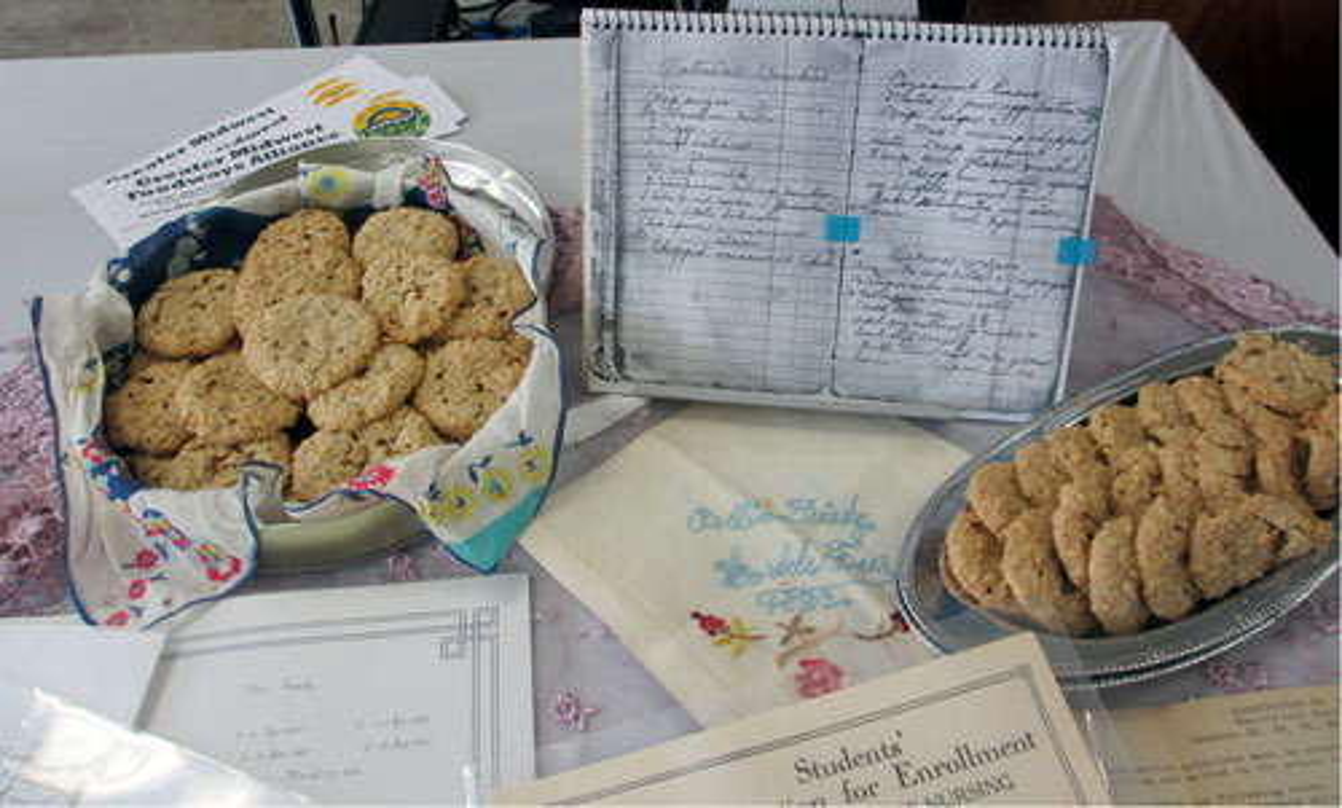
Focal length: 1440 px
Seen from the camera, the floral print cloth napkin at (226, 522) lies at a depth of 27 inches.
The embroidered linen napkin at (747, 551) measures 9 inches across.
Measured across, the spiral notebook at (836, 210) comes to 10 inches.
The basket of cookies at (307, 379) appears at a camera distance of 29 inches.
